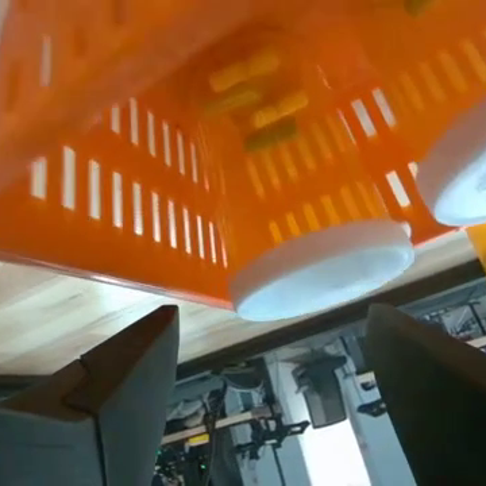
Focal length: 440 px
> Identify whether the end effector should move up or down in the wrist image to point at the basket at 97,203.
up
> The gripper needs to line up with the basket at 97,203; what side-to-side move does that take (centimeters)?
4.0 to the left
